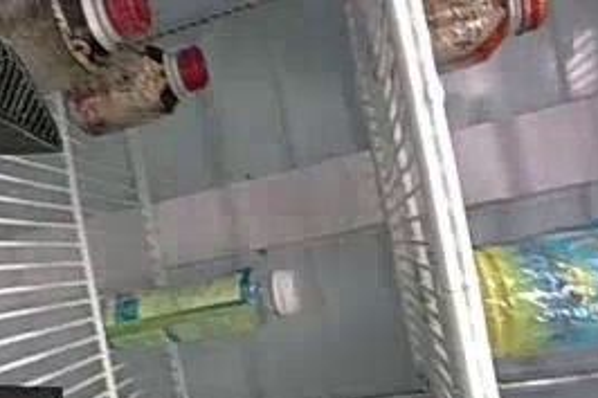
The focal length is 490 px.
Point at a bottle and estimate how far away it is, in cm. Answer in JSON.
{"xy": [122, 95], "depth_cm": 43.5}
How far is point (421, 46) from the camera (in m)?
0.219
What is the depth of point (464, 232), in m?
0.218
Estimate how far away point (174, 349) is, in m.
0.604
